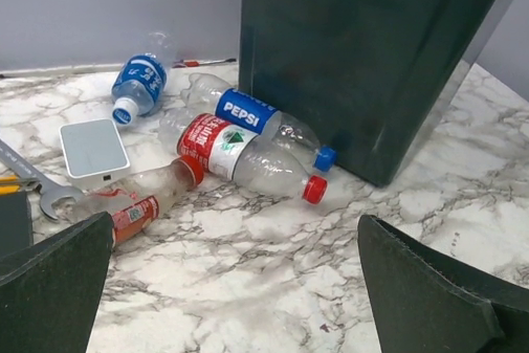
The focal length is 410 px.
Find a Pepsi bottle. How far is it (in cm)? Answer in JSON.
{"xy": [250, 114], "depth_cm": 54.0}
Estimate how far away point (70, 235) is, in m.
0.118
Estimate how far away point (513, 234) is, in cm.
51.6
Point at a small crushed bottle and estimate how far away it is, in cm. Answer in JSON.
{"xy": [137, 208], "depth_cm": 40.7}
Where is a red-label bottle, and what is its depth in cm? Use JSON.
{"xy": [235, 154], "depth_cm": 48.7}
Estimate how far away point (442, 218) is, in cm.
52.1
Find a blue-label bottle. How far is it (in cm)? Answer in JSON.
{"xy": [138, 88], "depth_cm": 55.5}
